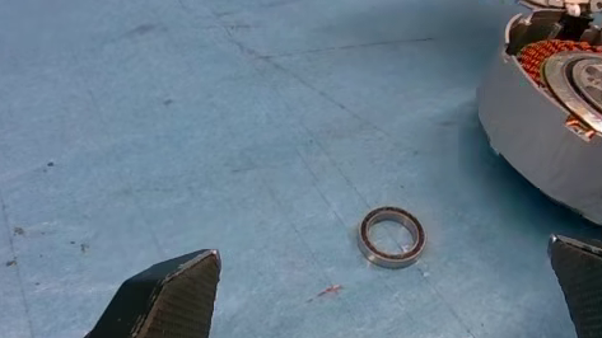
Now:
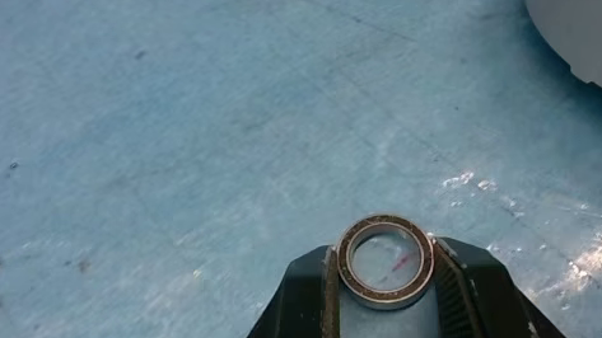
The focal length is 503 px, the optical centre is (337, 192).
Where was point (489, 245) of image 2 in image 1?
[397, 293]
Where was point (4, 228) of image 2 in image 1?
[31, 207]
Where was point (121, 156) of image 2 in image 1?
[134, 173]
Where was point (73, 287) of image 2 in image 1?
[72, 261]
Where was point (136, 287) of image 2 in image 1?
[120, 270]
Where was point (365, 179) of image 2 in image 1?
[315, 226]
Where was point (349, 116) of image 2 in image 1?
[316, 177]
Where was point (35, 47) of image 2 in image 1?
[89, 80]
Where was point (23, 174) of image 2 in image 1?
[56, 172]
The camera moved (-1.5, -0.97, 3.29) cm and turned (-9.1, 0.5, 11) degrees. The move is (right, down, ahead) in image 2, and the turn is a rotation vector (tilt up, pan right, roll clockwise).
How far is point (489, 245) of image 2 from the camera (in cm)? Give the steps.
Match in image 1: (397, 293)
Lens distortion: small
Without the rotation = (397, 293) rotated by (9.1, -0.5, -11) degrees = (402, 200)
Shift in x = 402 - 489 = -87 px
Pixels from centre = 402 - 337 = 65 px
Depth = (focal length × move right - pixels from centre × move ahead) / shift = (503 × (-1.5) - 65 × 3.29) / (-87) = (-754.5 - 213.85) / (-87) = -968.35 / (-87) = 11.1 cm
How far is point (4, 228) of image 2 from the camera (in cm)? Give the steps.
Match in image 1: (31, 207)
Lens distortion: small
Without the rotation = (31, 207) rotated by (9.1, -0.5, -11) degrees = (26, 186)
Shift in y = 186 - 228 = -42 px
Pixels from centre = 186 - 192 = -6 px
Depth = (focal length × move down - pixels from centre × move ahead) / shift = (503 × (-0.97) - (-6) × 3.29) / (-42) = (-487.91 - (-19.74)) / (-42) = -468.17 / (-42) = 11.1 cm
